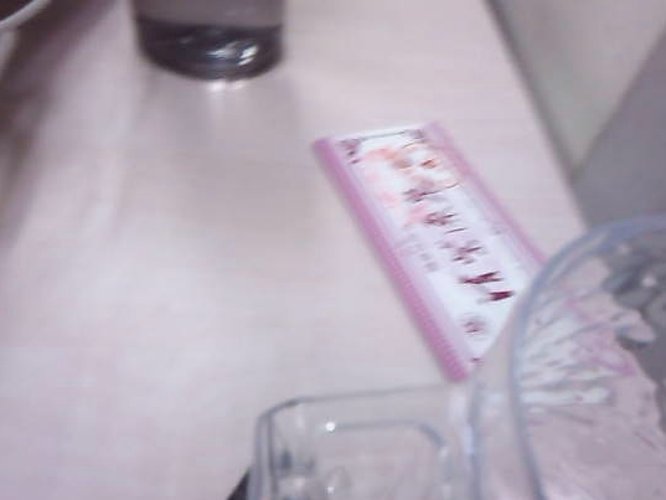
How far are the smoky-grey bottle at pixel [206, 16] and the pink-bordered printed card at pixel [439, 240] from each other? No need to be exact.
139 millimeters.
What's the distance from my viewpoint to the pink-bordered printed card at pixel [439, 240]? No need to be exact.
211 millimeters.
What is the direct line distance between the point at [37, 176] and the point at [20, 366]? No need to be exact.
78 millimeters.
I want the one farther from the camera, the point at [37, 176] or the smoky-grey bottle at pixel [206, 16].
The smoky-grey bottle at pixel [206, 16].
How far are the point at [88, 81] and the point at [466, 84] from each other? No need to be exact.
179 millimeters.
Which is farther away in this picture, the point at [559, 393] or the point at [356, 216]?
The point at [356, 216].
